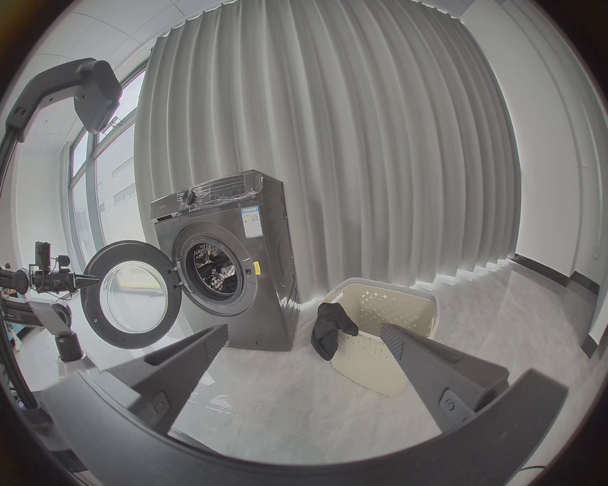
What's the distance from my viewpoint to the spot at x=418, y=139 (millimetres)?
roughly 805 millimetres

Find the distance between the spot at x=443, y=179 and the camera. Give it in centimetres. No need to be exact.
roughly 85 centimetres

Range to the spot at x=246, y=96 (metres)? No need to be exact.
roughly 0.80 metres

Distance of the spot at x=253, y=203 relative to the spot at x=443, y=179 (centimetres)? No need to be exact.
roughly 117 centimetres

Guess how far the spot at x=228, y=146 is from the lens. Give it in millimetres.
roughly 939 millimetres

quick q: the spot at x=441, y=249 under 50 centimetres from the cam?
nope

